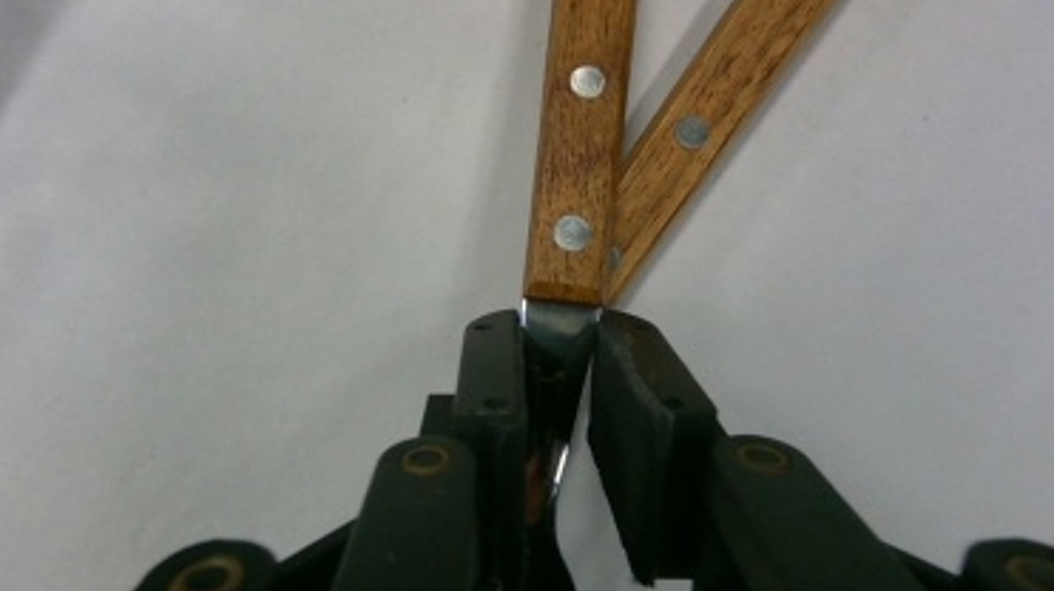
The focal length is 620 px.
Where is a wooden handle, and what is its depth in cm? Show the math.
Position in the image: (578, 166)
Edges: (542, 134), (621, 142)
Apparent span = sqrt((621 - 542)^2 + (142 - 134)^2) = 79 px
Physical span: about 1.3 cm
Distance = focal length * physical span / apparent span = 620 * 1.3 / 79 = 10.2 cm
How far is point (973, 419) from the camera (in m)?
0.116
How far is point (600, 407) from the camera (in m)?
0.088
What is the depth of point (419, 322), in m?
0.118
